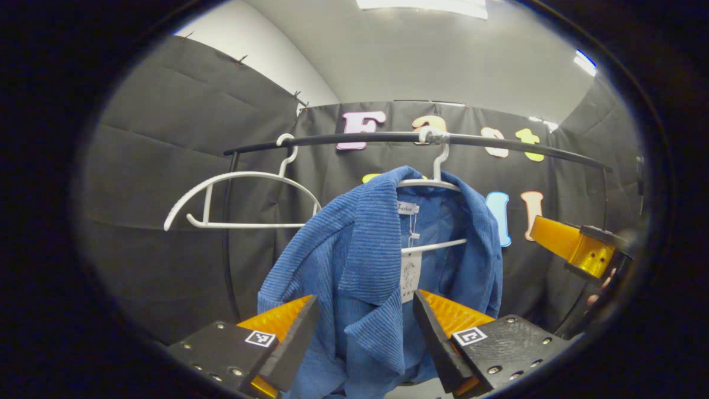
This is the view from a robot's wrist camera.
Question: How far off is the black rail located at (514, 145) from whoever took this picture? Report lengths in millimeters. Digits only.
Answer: 205

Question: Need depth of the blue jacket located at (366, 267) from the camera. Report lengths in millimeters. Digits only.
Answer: 148

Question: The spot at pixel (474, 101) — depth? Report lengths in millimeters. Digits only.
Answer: 1975

